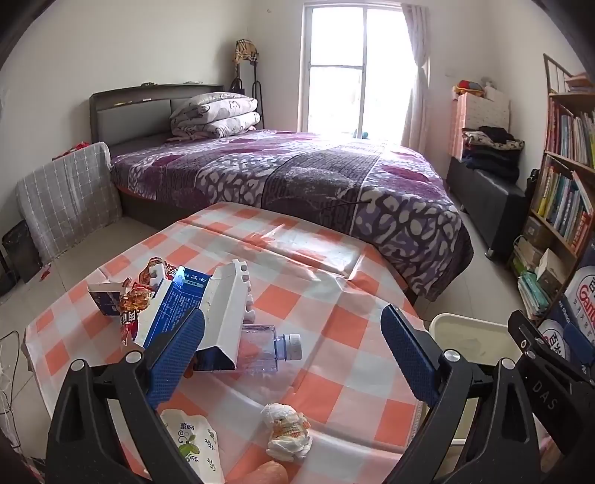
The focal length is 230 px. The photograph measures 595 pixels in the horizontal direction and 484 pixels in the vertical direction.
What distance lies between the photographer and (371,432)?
0.608 feet

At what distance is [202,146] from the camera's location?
1229 millimetres

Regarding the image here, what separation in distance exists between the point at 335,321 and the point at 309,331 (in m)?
0.043

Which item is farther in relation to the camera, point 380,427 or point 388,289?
point 388,289

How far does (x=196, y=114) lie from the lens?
1428 millimetres

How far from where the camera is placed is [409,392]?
0.740 ft

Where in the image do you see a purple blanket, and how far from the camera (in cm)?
[298,179], 60.3 cm

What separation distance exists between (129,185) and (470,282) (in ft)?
5.671

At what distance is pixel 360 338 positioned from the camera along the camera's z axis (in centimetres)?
30.4

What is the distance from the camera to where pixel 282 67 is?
211.4cm

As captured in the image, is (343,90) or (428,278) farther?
(343,90)

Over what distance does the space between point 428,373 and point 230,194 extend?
687 mm

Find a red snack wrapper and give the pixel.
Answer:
(138, 298)

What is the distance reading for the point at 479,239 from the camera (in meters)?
1.016

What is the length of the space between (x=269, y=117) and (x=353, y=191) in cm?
252.9

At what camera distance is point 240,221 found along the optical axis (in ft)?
1.893

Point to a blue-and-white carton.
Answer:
(193, 309)

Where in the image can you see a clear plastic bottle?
(268, 346)

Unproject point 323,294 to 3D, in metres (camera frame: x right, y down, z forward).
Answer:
(0.050, 0.079, 0.371)

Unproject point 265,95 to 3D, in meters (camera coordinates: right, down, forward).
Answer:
(-0.341, -1.875, 2.385)

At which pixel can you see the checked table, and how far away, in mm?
(316, 302), 356 mm

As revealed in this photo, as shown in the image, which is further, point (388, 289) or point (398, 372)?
point (388, 289)

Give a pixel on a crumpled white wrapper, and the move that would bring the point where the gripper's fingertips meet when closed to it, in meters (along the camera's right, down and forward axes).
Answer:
(286, 432), offset (-0.006, 0.153, 0.045)
